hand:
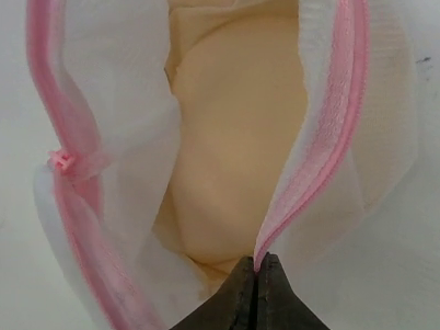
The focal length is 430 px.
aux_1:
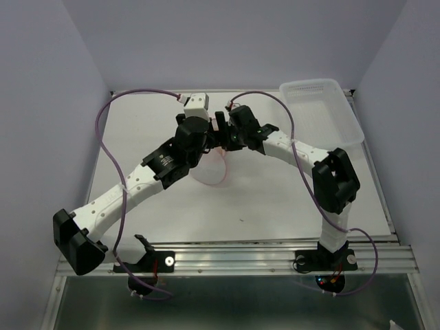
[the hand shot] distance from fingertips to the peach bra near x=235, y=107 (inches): 3.7
